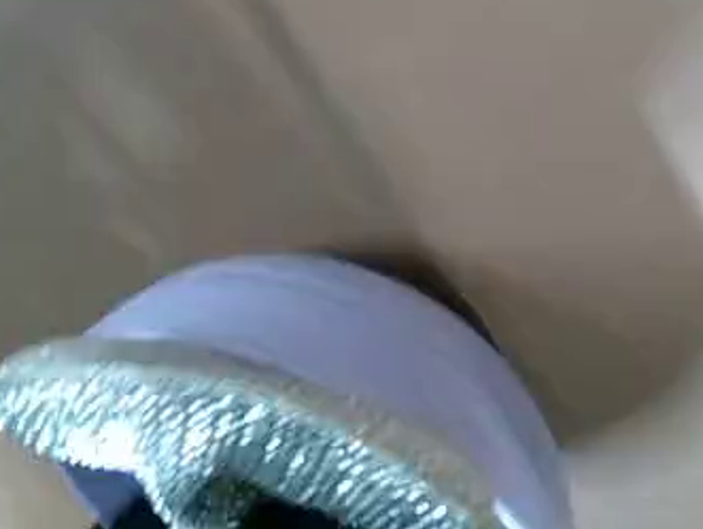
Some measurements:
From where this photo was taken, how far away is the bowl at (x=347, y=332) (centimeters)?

Close to 14 centimeters.

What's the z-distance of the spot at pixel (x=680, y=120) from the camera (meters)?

0.14 meters, roughly.

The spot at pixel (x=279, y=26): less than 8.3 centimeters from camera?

no

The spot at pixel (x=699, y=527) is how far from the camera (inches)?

It's roughly 9 inches from the lens.

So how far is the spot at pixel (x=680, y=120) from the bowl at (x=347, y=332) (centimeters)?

About 7 centimeters apart.

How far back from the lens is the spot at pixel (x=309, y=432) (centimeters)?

About 12 centimeters.

